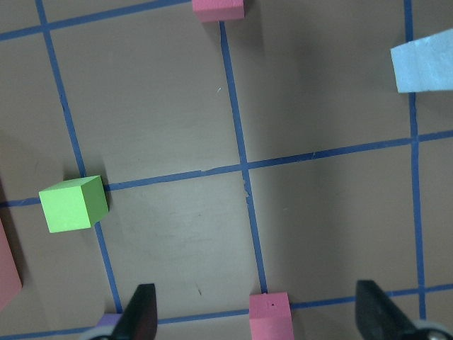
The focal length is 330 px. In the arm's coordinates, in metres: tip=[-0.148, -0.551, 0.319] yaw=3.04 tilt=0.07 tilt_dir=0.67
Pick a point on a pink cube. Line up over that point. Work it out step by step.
Pink cube: pixel (271, 324)
Spot straight below the gripper: (249, 174)
Error right in the picture ≈ 0.027 m
Error up in the picture ≈ -0.209 m
Picture right, in the arm's axes = (cos(yaw), sin(yaw)) = (cos(3.04), sin(3.04)) = (-0.995, 0.101)
Picture up, in the arm's axes = (-sin(yaw), cos(yaw)) = (-0.101, -0.995)
Move = error right · picture right + error up · picture up = 0.027 · (-0.995, 0.101) + (-0.209) · (-0.101, -0.995) = (-0.006, 0.211) m
Goal = tip + move = (-0.148, -0.551) + (-0.006, 0.211) = (-0.154, -0.340) m
Distance to move = √((-0.006)² + 0.211²) = 0.211 m
Already lined up (within 0.02 m)? 0.211 ≥ 0.02, so no
